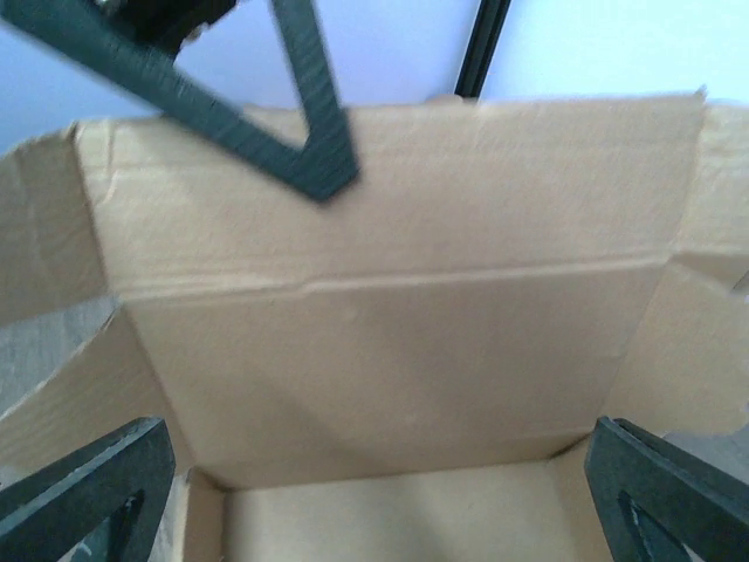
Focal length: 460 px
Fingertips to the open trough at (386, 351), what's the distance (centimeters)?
Close to 6.0cm.
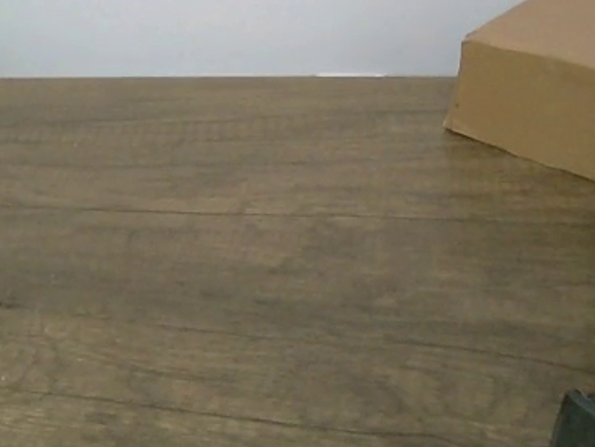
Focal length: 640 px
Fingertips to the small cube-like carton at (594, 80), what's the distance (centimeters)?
Close to 27.9cm.
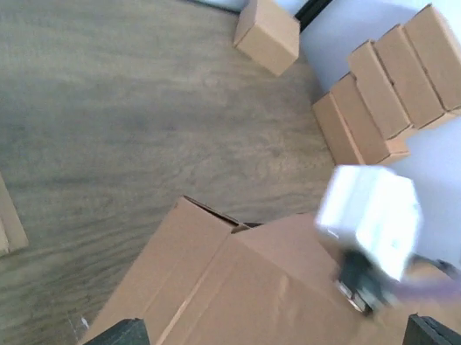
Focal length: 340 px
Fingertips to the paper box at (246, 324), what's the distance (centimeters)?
Close to 8.6cm.
